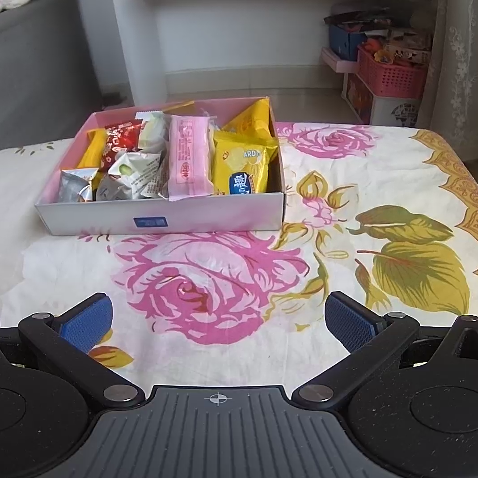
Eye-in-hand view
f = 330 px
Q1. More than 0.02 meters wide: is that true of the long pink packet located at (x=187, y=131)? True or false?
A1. True

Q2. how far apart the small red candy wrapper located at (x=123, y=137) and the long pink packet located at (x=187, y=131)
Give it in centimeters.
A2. Straight line: 9.3 centimeters.

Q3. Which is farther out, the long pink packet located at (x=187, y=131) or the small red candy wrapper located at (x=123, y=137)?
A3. I'd go with the small red candy wrapper.

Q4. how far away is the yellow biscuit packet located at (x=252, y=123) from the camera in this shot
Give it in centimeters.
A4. Roughly 35.4 centimeters from the viewpoint.

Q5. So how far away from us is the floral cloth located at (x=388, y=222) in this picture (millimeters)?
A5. About 312 millimeters from the camera.

